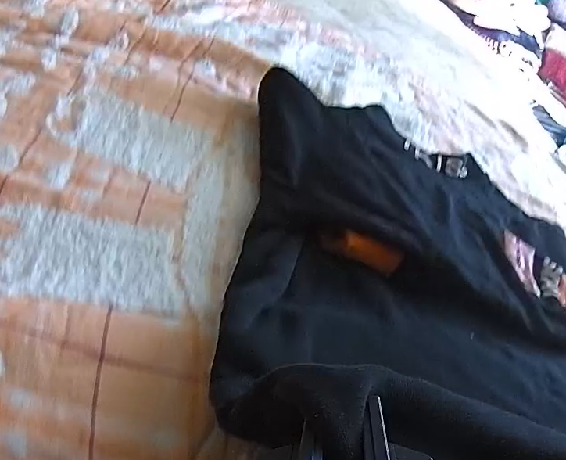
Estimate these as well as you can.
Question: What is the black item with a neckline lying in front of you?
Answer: A shirt or similar top

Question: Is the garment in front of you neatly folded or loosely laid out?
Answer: It is loosely laid out, with rumpled and bunched-up fabric.

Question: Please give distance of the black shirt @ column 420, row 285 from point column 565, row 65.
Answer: 178.5 cm.

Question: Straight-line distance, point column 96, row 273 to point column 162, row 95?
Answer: 17.5 cm.

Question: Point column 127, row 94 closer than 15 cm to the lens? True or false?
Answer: False.

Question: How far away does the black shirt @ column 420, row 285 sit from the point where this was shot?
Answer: 30.6 cm.

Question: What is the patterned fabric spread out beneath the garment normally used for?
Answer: Covering a bed

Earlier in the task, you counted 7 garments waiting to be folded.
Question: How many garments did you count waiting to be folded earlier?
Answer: You counted 7 garments waiting to be folded.

